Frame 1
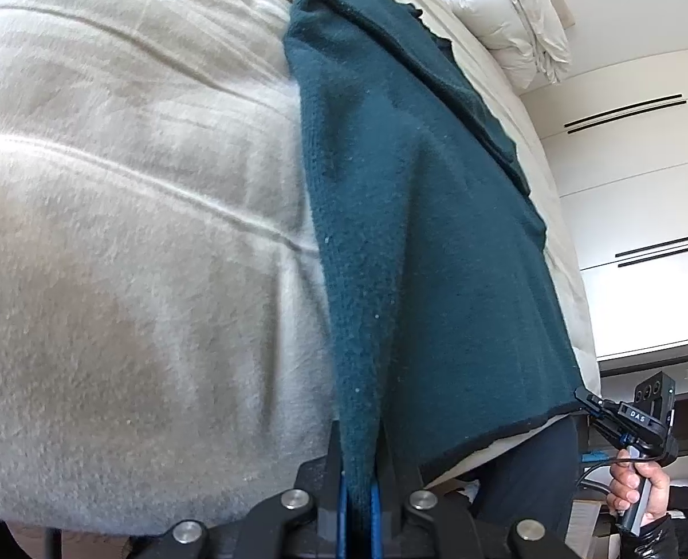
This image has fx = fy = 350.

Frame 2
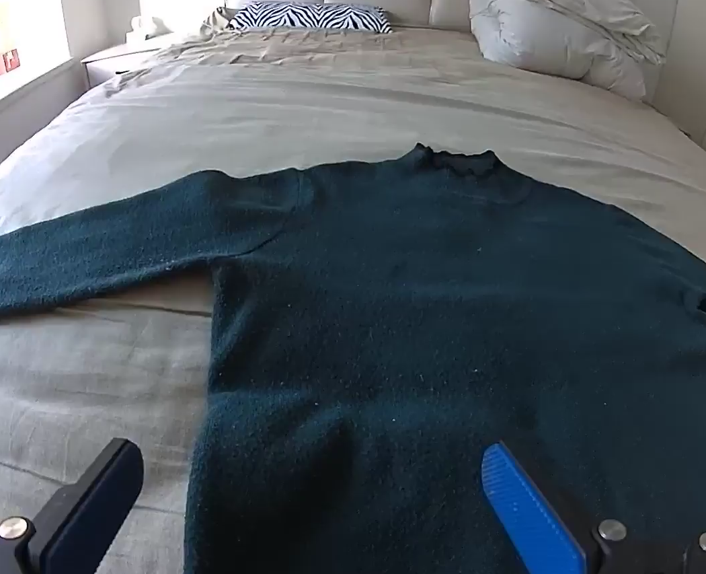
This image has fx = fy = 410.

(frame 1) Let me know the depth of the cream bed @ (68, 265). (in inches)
about 2.6 in
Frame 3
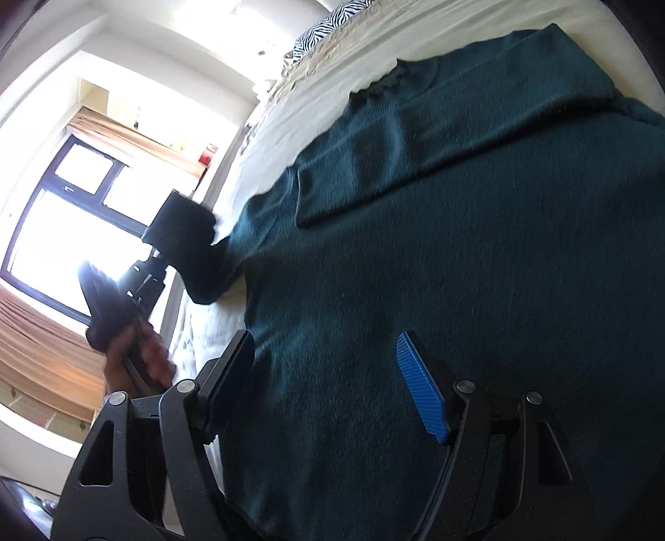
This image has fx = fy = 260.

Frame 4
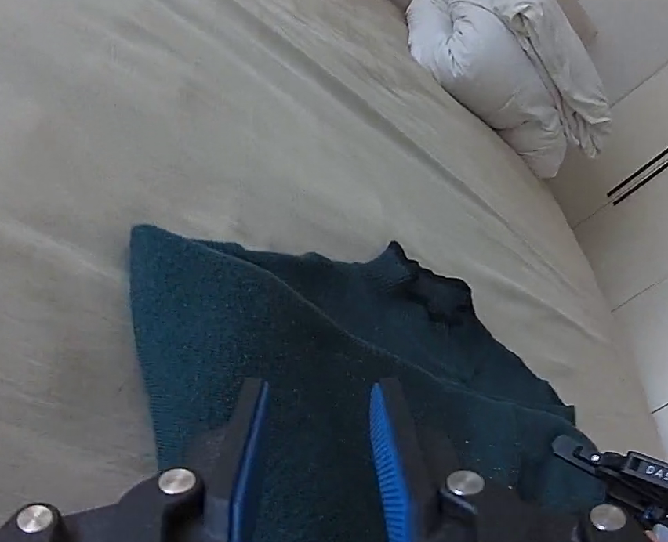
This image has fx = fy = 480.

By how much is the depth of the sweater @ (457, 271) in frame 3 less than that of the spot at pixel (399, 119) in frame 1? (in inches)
1.9 in
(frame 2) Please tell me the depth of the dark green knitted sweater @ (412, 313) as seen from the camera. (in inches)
about 11.3 in
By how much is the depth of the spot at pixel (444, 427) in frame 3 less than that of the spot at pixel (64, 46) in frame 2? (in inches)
52.8 in
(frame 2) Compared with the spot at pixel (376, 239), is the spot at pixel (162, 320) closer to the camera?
yes
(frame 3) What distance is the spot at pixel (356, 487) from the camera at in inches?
about 5.0 in
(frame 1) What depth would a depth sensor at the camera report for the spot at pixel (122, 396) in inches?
about 2.7 in
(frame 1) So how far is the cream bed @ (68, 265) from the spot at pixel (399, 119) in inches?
about 7.2 in
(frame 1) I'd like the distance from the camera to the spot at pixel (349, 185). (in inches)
about 5.5 in
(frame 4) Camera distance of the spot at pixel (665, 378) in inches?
about 62.1 in
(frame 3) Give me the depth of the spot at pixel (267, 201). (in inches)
about 15.1 in
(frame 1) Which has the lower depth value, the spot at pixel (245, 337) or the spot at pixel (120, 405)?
the spot at pixel (120, 405)
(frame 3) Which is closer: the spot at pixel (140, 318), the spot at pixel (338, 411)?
the spot at pixel (338, 411)
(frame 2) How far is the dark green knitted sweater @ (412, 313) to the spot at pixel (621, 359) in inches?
about 7.0 in
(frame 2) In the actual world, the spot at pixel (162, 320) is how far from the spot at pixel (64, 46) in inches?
about 82.0 in
